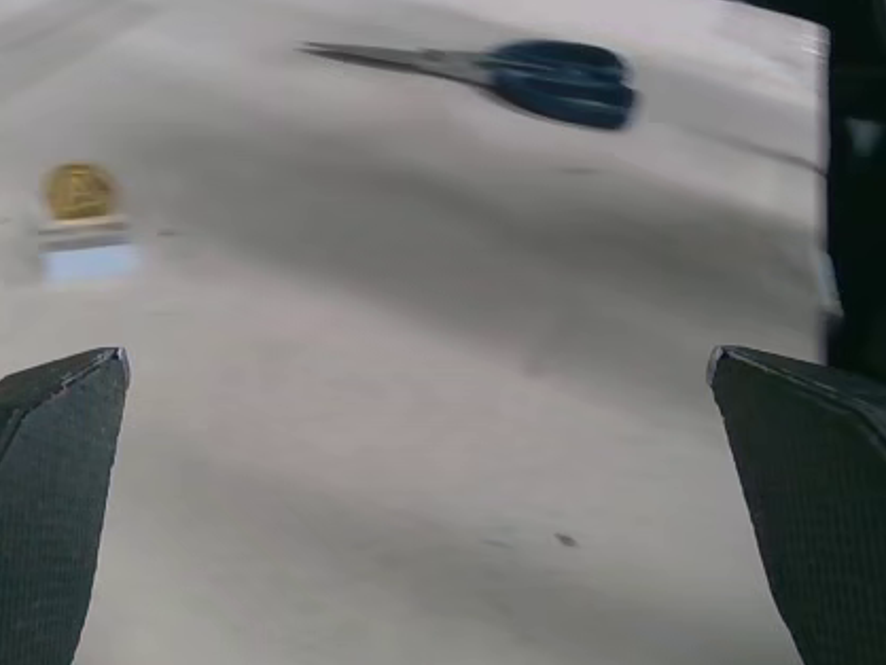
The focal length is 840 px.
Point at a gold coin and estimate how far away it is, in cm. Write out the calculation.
Pixel: (81, 193)
Edge pixels: (47, 191), (117, 191)
Apparent size = 117 - 47 = 70 px
Actual size ≈ 2.3 cm
Depth = focal length · actual size / apparent size = 840 · 2.3 / 70 = 27.6 cm
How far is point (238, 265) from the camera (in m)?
0.295
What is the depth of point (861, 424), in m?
0.073
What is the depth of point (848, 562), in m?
0.073
